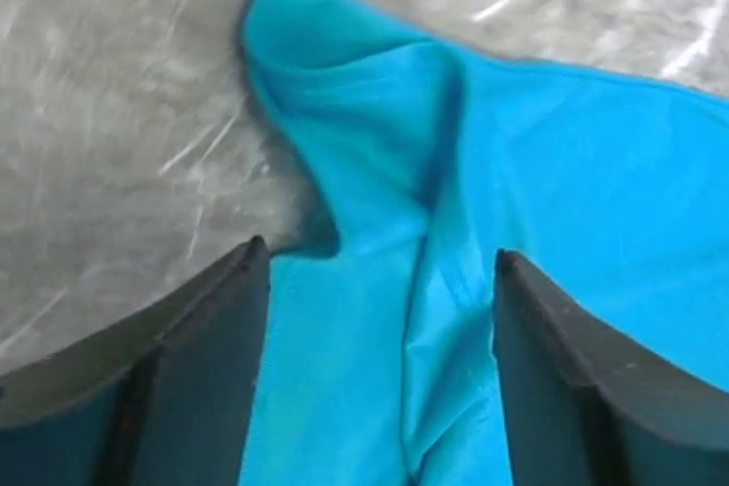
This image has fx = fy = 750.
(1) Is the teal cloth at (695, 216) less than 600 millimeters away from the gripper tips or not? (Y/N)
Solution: Y.
